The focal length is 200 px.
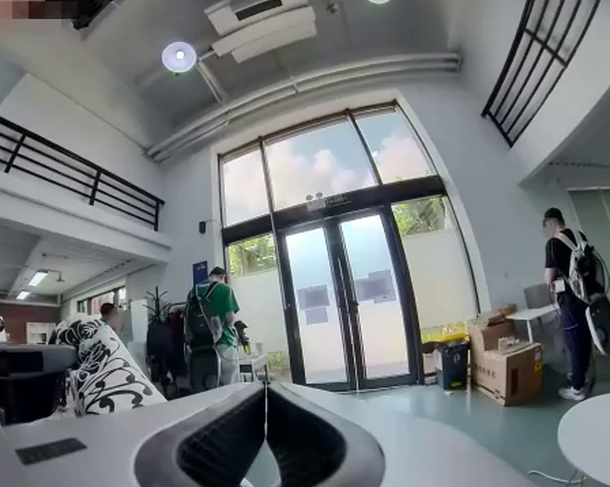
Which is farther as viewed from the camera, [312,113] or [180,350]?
[312,113]

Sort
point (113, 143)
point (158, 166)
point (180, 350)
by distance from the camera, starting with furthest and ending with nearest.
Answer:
point (158, 166)
point (113, 143)
point (180, 350)

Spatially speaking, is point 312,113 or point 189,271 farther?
point 312,113

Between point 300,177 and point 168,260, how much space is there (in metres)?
2.649

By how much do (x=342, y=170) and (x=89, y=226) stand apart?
12.141ft

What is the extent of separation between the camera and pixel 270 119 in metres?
3.522

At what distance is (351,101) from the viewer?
11.295ft

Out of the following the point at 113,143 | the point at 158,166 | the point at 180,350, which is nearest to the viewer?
the point at 180,350

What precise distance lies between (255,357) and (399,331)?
6.059 ft

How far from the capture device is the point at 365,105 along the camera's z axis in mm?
3556

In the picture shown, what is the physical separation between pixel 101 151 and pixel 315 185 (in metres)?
3.625

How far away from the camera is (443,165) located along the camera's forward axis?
8.972ft

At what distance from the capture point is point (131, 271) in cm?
313.5

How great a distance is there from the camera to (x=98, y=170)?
87.69 inches

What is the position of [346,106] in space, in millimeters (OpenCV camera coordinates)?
(800, -2475, 3543)

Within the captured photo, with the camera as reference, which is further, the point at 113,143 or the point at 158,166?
the point at 158,166

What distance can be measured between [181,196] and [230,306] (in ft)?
9.264

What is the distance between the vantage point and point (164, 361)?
1.869 m

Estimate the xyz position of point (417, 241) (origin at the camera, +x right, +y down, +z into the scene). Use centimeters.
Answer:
(153.0, -6.4, 273.6)

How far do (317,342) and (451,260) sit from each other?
2.112 metres

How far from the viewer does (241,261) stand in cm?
315.1

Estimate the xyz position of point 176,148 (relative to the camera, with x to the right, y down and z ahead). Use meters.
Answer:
(-2.446, -1.993, 3.531)

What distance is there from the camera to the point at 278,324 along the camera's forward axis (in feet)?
8.978
